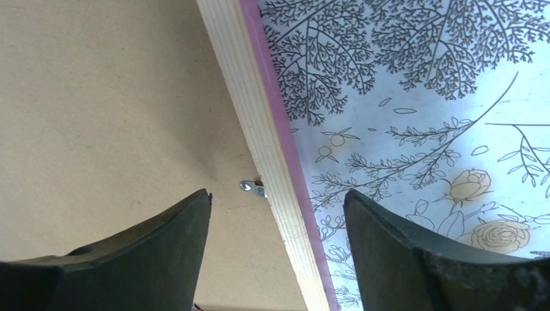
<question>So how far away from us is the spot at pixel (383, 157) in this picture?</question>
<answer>14.5cm</answer>
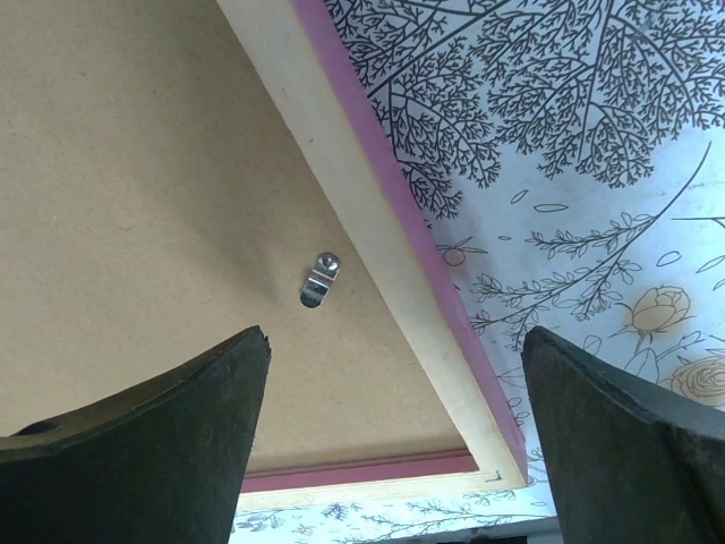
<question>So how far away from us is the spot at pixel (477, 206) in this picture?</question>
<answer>14.2cm</answer>
